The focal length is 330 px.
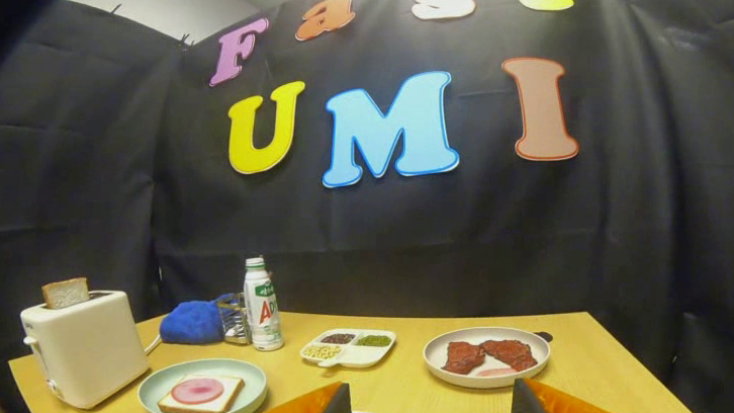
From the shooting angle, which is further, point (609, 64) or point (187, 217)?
point (187, 217)

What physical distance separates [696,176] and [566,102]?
1.045 ft

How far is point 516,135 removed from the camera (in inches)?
24.72

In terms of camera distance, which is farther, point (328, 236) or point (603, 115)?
point (328, 236)

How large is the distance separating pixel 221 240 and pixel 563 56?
103.8 centimetres

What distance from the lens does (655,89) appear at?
420mm

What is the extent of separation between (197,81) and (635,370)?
1.391 m

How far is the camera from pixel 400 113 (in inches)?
29.54

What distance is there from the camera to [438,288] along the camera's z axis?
0.671 meters

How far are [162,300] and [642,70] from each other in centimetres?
148.1

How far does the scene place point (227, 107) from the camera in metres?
0.991

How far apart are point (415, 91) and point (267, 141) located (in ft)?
1.414

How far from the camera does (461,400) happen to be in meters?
0.316

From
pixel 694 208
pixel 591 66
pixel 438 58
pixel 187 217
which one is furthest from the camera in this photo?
pixel 187 217

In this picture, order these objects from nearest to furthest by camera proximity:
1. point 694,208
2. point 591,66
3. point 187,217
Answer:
point 694,208 → point 591,66 → point 187,217

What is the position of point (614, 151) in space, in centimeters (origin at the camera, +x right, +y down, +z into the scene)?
(45.9, -14.4, 50.0)

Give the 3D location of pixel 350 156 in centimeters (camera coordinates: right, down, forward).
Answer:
(-4.3, -13.7, 78.7)

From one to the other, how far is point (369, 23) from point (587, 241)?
0.868m

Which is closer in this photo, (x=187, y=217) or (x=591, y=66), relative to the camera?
(x=591, y=66)

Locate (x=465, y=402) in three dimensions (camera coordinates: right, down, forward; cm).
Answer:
(10.7, 26.1, 31.0)

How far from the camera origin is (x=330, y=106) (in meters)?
0.829

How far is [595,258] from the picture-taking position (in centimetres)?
54.7

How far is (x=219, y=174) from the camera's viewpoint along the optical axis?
955mm
